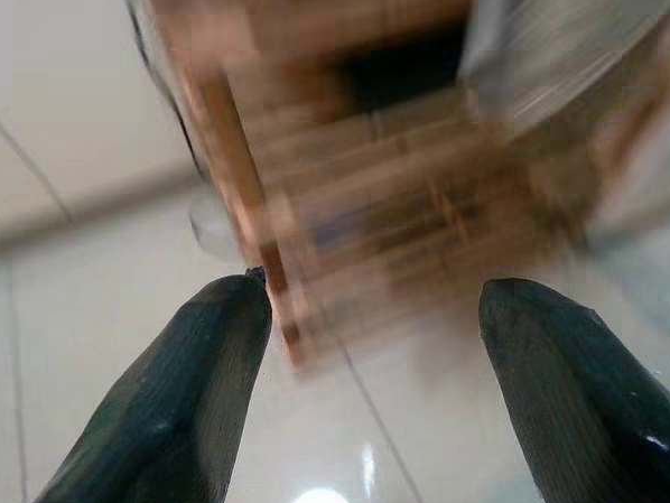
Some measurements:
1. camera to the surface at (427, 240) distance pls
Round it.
Around 32 inches.
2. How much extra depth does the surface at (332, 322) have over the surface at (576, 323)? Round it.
Around 29 inches.
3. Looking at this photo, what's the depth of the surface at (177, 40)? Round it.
Around 11 inches.
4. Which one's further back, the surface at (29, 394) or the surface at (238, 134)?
The surface at (29, 394).
